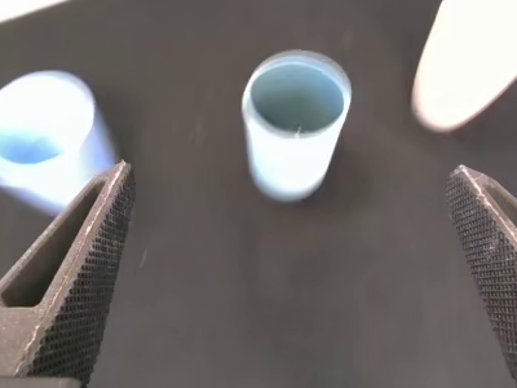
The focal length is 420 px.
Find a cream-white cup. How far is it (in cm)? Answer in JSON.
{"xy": [480, 52], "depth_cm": 29.5}
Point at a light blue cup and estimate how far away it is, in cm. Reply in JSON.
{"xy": [34, 142], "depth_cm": 31.8}
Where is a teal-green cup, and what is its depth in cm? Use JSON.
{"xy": [292, 123], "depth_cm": 34.9}
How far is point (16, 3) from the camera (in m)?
0.45
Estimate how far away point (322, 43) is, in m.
0.42
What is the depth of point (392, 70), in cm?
40.8
